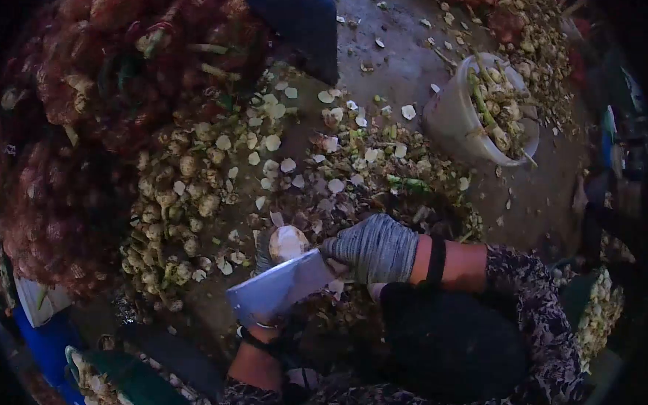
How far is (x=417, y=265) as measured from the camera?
10.51 inches

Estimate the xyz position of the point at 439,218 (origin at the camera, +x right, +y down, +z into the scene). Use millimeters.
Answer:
(300, 39, 531)

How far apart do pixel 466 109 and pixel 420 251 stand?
0.300 metres

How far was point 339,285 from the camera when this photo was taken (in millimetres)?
553

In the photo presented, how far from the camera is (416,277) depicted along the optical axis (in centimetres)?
26.7

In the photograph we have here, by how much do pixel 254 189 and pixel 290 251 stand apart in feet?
1.077

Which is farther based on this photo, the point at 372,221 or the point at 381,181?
the point at 381,181

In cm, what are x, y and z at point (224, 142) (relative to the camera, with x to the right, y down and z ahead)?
(-25.0, -15.2, 51.7)

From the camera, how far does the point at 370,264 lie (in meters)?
0.267

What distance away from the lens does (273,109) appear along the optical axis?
55.7cm

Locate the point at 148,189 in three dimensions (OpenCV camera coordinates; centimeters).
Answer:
(-43.1, -3.6, 43.5)

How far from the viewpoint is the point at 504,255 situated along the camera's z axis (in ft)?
0.735

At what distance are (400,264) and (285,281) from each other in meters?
0.145

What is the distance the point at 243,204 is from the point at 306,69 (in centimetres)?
42.0

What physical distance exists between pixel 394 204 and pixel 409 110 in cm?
28.3

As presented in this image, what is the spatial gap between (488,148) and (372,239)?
32.1 centimetres

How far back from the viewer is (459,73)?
347 millimetres

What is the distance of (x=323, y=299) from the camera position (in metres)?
0.564

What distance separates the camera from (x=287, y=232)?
0.301m
